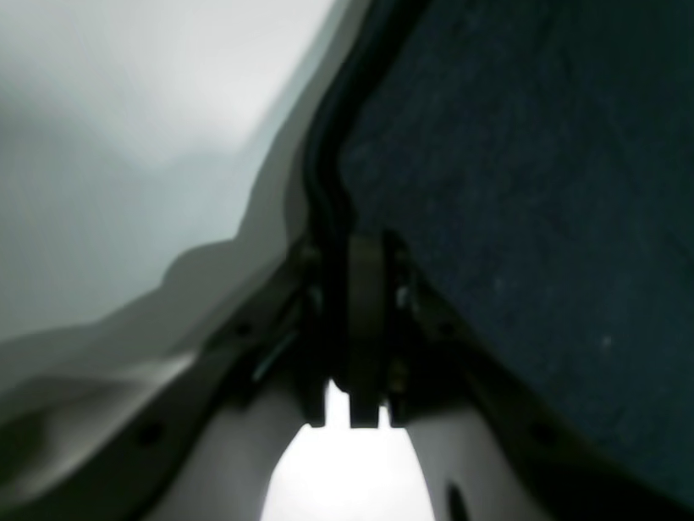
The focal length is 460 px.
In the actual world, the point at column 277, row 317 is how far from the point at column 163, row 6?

I get 72 millimeters.

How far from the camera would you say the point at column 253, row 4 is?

Close to 109 millimeters.

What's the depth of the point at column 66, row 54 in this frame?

That's 92 millimeters.

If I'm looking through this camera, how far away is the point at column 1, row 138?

88 millimeters from the camera.

